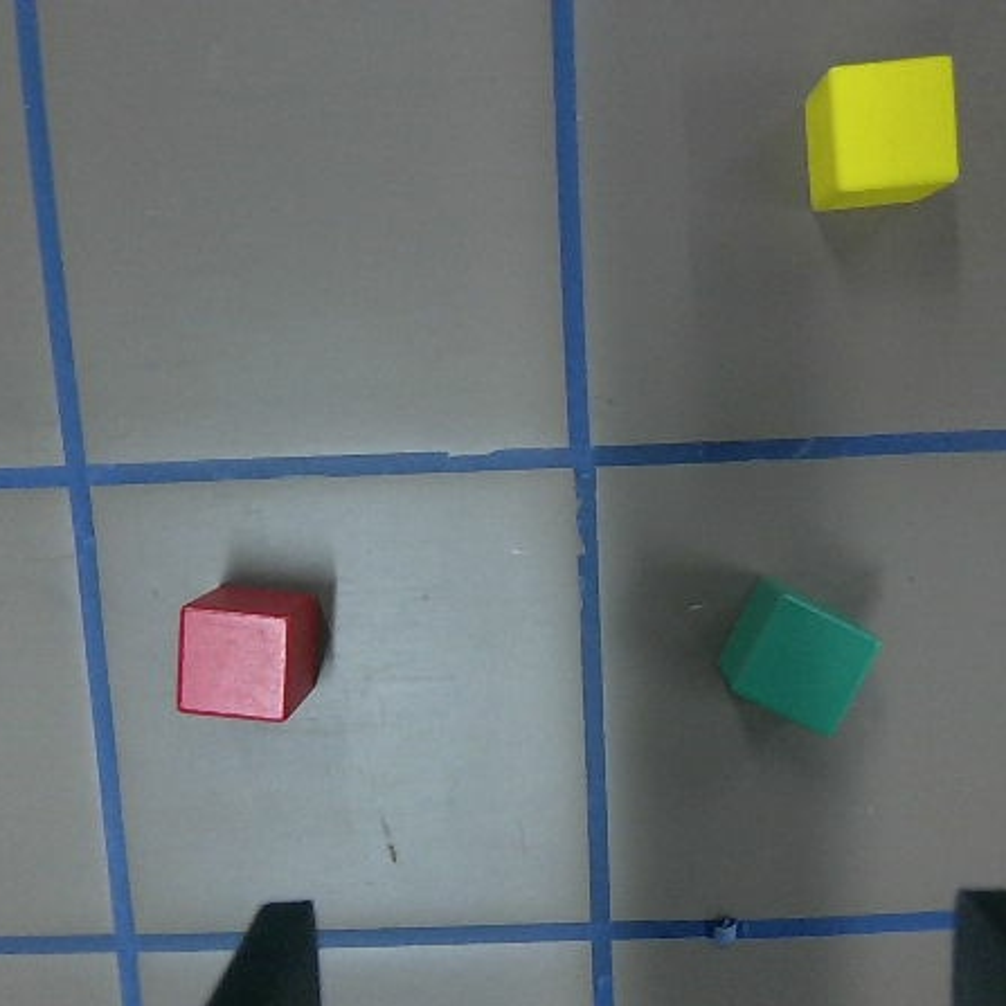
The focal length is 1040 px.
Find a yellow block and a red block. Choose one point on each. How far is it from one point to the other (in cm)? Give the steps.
Yellow block: pixel (885, 131), depth: about 41.7 cm
Red block: pixel (246, 653), depth: about 45.3 cm
Difference across the image: about 34.0 cm
Depth difference = 45.3 - 41.7 = 3.6 cm
Distance = sqrt(difference across the image^2 + depth difference^2) = sqrt(34.0^2 + 3.6^2) = 34.2 cm
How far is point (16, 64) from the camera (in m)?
0.466
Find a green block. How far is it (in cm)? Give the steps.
Location: (800, 653)
Opposite edges: (769, 712), (823, 606)
Apparent span = sqrt((823 - 769)^2 + (712 - 606)^2) = 119 px
Physical span: about 5.2 cm
Distance = focal length * physical span / apparent span = 1040 * 5.2 / 119 = 45.4 cm
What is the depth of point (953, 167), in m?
0.419
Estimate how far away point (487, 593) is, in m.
0.499
